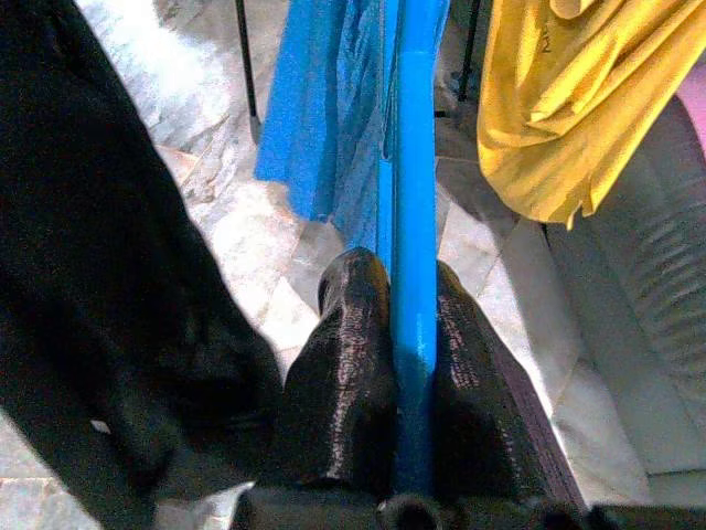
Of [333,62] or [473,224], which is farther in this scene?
[473,224]

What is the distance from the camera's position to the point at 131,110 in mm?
165

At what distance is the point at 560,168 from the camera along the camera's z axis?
0.712 meters

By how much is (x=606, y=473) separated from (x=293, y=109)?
2.686 ft

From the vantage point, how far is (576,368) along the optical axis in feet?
2.851

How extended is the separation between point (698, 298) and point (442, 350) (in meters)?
0.684

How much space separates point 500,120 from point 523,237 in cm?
32.9

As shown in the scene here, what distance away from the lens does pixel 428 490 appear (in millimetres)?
62

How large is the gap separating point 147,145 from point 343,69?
45.6 cm

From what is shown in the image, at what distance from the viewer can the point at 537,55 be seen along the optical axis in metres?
0.683

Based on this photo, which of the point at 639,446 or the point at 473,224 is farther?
the point at 473,224

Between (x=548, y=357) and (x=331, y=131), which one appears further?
(x=548, y=357)

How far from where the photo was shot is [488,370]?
0.204ft

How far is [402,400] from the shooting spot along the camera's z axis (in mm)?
64

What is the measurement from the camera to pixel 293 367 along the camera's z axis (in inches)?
2.54

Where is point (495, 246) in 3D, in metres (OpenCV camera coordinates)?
(0.321, -0.034, 0.996)

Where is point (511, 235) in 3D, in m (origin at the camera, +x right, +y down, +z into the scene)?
(0.363, -0.059, 1.016)

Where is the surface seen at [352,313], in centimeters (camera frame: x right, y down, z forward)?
(0.0, 0.8, 6.7)

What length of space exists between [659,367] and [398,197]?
0.753 metres

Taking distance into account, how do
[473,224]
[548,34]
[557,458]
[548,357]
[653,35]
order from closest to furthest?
[557,458]
[653,35]
[548,34]
[548,357]
[473,224]

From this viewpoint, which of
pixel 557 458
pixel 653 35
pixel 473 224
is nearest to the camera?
pixel 557 458

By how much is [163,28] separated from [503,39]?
3.361 ft

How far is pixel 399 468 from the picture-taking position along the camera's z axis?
63 millimetres
